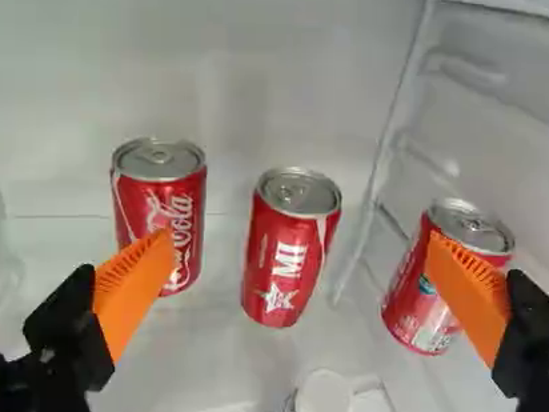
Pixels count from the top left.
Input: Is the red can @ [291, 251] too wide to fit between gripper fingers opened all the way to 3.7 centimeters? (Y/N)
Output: Y
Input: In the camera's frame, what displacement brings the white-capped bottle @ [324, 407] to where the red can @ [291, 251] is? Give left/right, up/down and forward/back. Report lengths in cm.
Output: 2.2 centimeters to the left; 11.6 centimeters up; 2.9 centimeters back
